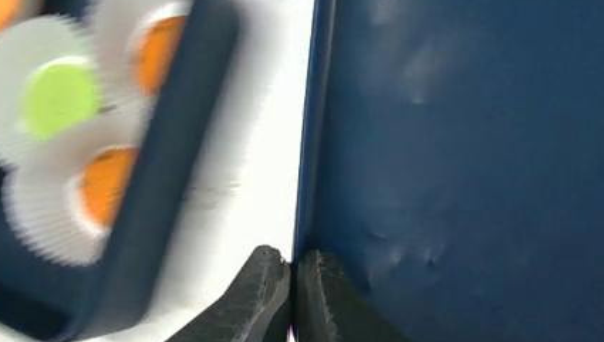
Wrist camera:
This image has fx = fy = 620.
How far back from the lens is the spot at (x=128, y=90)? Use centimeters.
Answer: Depth: 31.1 cm.
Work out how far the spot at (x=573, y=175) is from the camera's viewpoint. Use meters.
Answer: Estimated at 0.140 m.
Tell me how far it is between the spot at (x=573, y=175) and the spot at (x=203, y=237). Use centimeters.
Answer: It's about 20.4 cm.
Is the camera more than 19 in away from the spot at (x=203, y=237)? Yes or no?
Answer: no
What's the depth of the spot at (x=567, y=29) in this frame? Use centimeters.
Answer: I'd estimate 13.9 cm.
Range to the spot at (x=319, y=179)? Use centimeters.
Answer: Roughly 13.7 cm from the viewpoint.
